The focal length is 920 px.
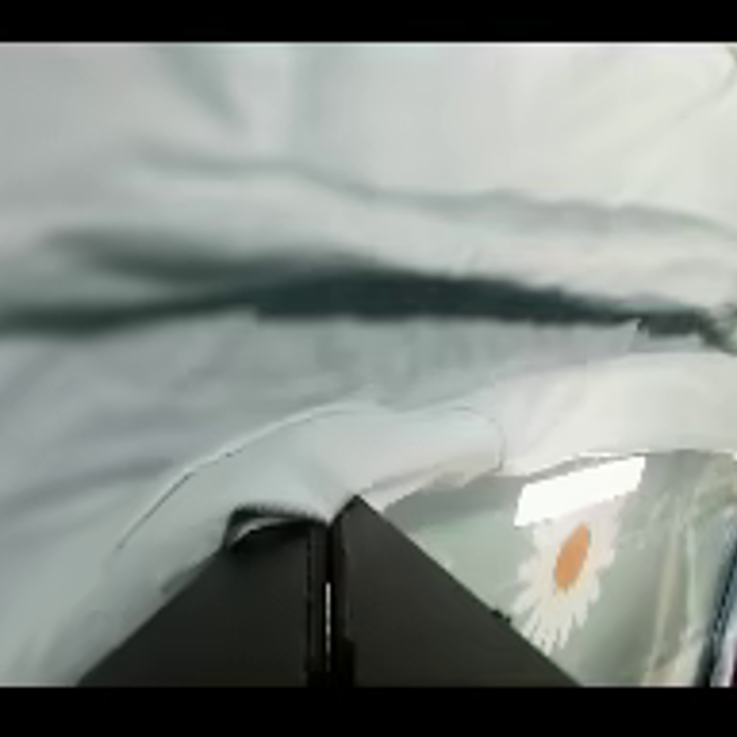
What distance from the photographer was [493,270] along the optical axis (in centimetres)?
37.8

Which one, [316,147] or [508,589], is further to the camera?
[508,589]

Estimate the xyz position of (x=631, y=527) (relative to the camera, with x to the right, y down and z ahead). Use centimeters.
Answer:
(16.1, 9.8, 56.7)

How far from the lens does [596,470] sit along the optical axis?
1.671 ft

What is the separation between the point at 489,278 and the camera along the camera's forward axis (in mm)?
378

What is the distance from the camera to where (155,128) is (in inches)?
9.68

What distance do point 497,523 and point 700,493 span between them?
0.256 meters

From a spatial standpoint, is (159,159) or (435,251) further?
(435,251)

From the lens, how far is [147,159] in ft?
0.809

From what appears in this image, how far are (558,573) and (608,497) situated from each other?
56 millimetres

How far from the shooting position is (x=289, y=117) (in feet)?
0.914

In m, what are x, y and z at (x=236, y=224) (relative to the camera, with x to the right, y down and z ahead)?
(-0.039, -0.043, 0.274)

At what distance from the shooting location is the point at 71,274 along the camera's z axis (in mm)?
239

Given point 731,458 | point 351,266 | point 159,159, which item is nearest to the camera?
point 159,159

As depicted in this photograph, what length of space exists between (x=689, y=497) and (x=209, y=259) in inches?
18.03

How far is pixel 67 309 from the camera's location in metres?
0.240

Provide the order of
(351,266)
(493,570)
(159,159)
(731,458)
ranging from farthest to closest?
(731,458) → (493,570) → (351,266) → (159,159)

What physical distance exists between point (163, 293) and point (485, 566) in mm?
248

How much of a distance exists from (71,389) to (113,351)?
0.62 inches

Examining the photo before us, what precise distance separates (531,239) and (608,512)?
0.211 meters

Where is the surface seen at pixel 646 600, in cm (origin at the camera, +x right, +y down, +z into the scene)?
(18.5, 15.5, 61.7)

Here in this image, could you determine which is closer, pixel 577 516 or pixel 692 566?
pixel 577 516

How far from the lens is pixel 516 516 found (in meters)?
0.456
